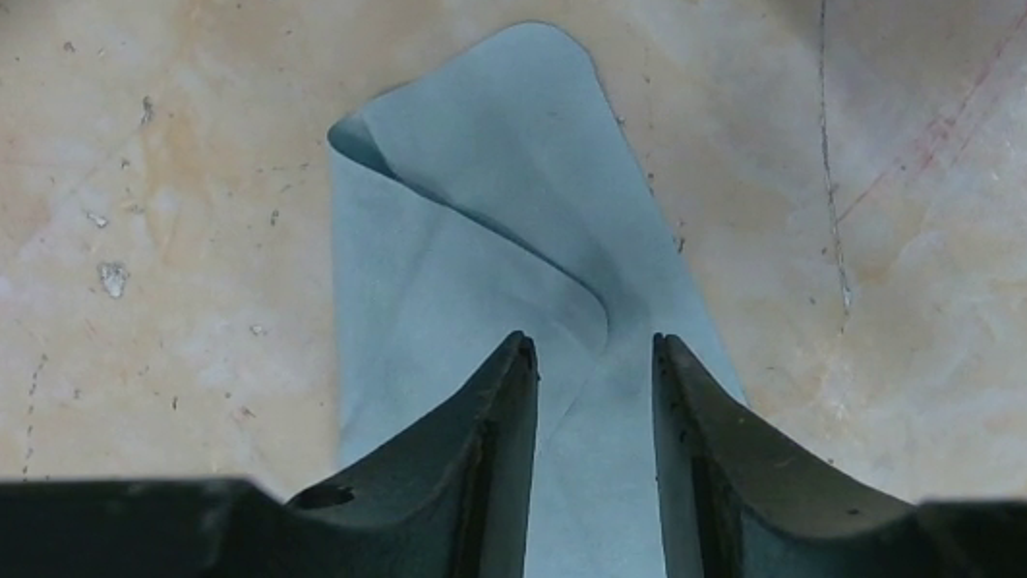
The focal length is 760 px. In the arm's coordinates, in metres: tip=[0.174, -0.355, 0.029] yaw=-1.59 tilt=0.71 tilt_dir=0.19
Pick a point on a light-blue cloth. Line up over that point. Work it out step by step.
Light-blue cloth: pixel (496, 213)
Going straight down, the gripper lands at: (608, 333)
Error right in the picture ≈ -0.023 m
Error up in the picture ≈ 0.026 m
Picture right, in the arm's axes = (cos(yaw), sin(yaw)) = (cos(-1.59), sin(-1.59)) = (-0.019, -1.000)
Picture up, in the arm's axes = (-sin(yaw), cos(yaw)) = (1.000, -0.019)
Move = error right * picture right + error up * picture up = -0.023 * (-0.019, -1.000) + 0.026 * (1.000, -0.019) = (0.026, 0.023) m
Target = tip + move = (0.174, -0.355) + (0.026, 0.023) = (0.200, -0.332) m
Distance to move = sqrt(0.026^2 + 0.023^2) = 0.035 m
Lined up already (within 0.02 m)? 0.035 >= 0.02, so no
